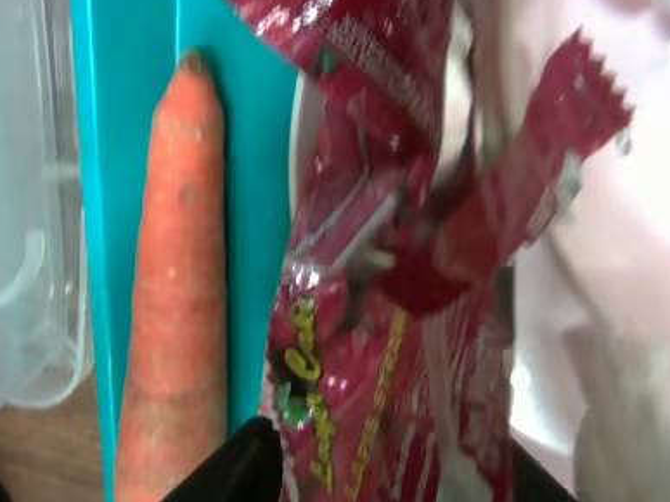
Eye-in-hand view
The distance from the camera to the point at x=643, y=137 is 10.8 cm.
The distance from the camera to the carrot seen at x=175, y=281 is 13.2 cm.
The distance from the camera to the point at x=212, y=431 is 14.8 cm.
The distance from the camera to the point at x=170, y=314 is 13.4 cm.
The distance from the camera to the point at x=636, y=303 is 12.1 cm.
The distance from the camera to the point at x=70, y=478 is 20.1 cm.
